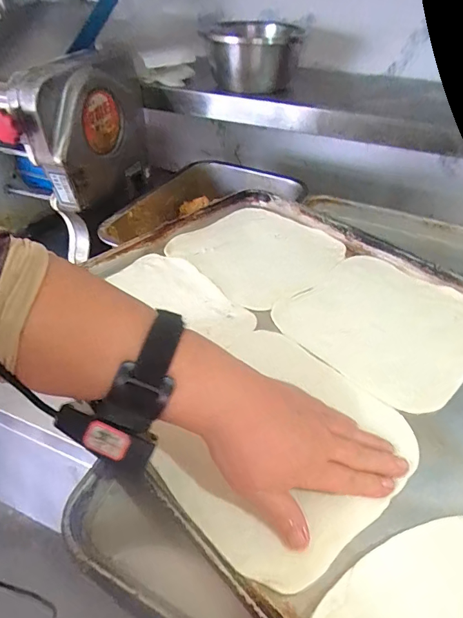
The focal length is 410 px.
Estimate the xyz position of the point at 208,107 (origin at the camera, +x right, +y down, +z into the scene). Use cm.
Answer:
(-4.2, -37.3, 75.8)

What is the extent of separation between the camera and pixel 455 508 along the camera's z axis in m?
0.310

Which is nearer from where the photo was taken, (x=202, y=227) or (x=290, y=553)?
(x=290, y=553)

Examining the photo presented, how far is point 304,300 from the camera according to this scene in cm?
48.6

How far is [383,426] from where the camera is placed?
1.160 feet

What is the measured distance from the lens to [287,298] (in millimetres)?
484

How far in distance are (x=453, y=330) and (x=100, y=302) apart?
369mm

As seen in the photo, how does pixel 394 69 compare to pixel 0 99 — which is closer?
pixel 0 99

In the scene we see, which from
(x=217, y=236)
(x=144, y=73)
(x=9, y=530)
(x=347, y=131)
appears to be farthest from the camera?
(x=9, y=530)

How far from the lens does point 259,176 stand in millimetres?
846

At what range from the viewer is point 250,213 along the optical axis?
0.633m

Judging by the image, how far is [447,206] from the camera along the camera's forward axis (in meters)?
0.980

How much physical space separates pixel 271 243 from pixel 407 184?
0.620m

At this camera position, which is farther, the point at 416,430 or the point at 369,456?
the point at 416,430

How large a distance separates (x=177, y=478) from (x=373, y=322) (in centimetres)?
26.8

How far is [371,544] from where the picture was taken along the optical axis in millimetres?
289

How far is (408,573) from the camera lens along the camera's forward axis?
0.279 meters

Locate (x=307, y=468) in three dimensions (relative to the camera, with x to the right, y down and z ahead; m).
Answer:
(0.053, 0.111, 0.285)

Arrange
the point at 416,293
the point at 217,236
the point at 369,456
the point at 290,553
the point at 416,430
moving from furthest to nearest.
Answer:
the point at 217,236, the point at 416,293, the point at 416,430, the point at 369,456, the point at 290,553

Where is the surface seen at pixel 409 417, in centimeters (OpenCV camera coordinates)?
(15.9, 9.6, 36.6)

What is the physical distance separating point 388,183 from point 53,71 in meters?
0.781

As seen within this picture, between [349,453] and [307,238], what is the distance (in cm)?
33.7

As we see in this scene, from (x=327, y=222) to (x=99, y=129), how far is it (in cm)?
41.1
